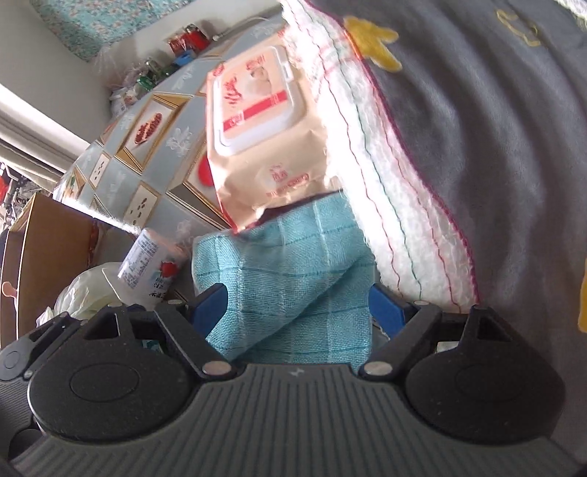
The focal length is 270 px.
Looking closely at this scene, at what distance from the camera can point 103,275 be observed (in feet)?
0.739

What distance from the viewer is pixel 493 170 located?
5.31 inches

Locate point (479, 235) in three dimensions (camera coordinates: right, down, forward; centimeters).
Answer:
(10.0, 0.6, 12.8)

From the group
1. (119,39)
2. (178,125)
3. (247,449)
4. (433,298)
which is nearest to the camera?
(247,449)

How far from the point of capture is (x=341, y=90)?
17.3cm

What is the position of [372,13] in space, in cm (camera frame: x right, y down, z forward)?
(7.1, -20.2, 19.8)

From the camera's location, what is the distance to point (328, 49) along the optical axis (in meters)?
0.183

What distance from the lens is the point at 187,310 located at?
0.306 feet

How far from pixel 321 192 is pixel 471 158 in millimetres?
115

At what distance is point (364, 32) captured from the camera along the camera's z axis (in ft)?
0.599

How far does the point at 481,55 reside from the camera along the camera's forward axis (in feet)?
0.526

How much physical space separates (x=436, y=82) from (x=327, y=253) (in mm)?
149

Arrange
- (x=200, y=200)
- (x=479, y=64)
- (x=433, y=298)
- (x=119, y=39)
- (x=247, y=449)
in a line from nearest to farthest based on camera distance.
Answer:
(x=247, y=449), (x=433, y=298), (x=479, y=64), (x=200, y=200), (x=119, y=39)

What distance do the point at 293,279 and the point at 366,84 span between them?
146 mm

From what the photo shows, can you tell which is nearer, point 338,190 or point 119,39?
point 338,190

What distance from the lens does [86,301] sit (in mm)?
208

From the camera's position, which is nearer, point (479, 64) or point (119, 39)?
point (479, 64)

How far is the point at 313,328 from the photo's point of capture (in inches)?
7.40

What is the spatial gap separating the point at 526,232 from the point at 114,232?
0.468 m

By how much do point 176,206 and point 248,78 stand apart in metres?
0.168

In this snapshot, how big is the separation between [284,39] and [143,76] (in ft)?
5.211

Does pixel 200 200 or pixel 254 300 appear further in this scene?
pixel 200 200

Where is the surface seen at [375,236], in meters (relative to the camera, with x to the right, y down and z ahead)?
(0.047, 0.008, 0.160)
